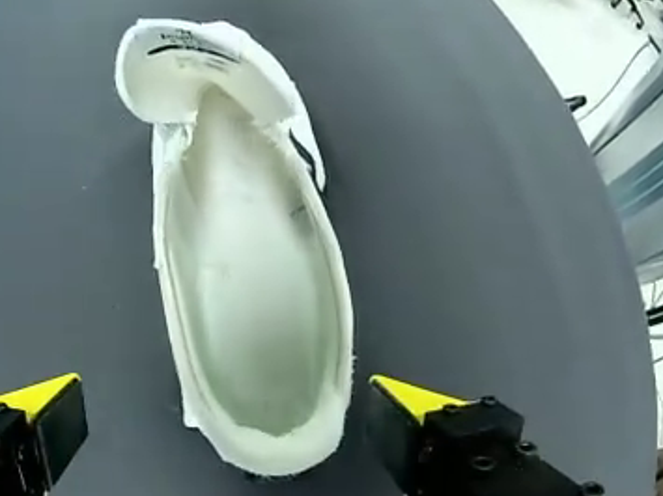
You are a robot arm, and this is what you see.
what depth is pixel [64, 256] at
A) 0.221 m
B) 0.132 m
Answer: A)
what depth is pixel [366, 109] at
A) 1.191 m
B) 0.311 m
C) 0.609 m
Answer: B)
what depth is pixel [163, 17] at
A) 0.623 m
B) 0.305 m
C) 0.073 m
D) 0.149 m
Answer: B)
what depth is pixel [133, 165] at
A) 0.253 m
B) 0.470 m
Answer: A)
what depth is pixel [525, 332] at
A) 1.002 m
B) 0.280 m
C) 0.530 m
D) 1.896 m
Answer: B)
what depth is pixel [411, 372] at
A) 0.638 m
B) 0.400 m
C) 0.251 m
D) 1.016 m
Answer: C)
